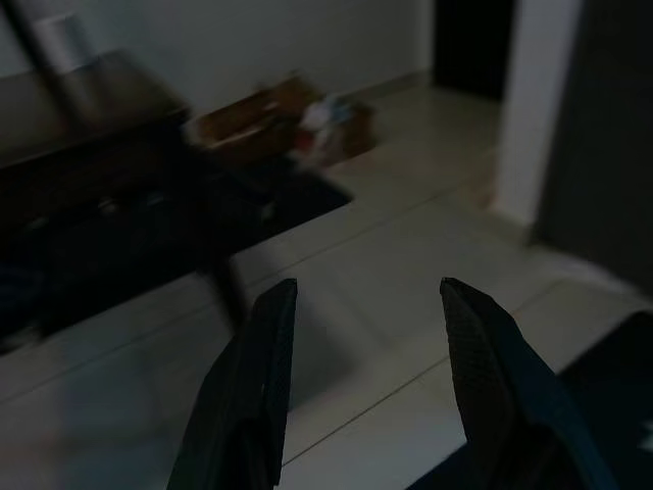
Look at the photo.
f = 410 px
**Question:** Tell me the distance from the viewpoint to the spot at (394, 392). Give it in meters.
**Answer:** Close to 0.870 meters.

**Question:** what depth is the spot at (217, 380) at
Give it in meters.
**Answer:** Close to 0.075 meters.

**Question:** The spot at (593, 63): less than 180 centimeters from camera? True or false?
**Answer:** true

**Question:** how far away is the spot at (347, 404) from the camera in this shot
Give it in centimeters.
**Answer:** About 86.2 centimeters.

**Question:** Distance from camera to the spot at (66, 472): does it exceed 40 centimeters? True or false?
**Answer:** true

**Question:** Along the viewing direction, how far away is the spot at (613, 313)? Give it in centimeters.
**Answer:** Somewhere near 93.0 centimeters.

